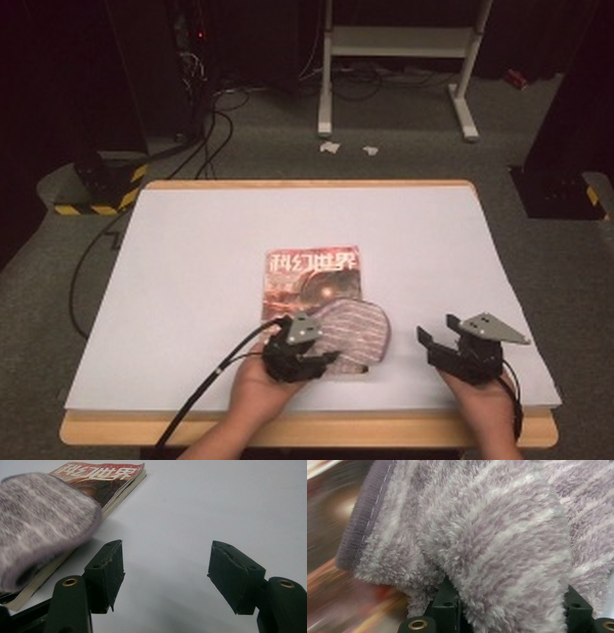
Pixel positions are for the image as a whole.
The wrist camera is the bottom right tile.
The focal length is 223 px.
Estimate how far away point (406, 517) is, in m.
0.09
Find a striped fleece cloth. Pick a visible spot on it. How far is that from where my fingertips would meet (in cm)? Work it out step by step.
Where the fingertips would meet: pixel (499, 591), depth ≈ 11.4 cm
Striped fleece cloth: pixel (504, 546), depth ≈ 6.9 cm
Forward = object depth - fingertip depth = 6.9 - 11.4 = -4.5 cm
Right of the fingertips ≈ -0.2 cm
Down from the fingertips ≈ -1.7 cm
Straight-line distance = sqrt(forward^2 + right^2 + down^2) = sqrt((-4.5)^2 + (-0.2)^2 + (-1.7)^2) = 4.8 cm
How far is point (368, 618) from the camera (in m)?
0.11
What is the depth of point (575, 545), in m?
0.09
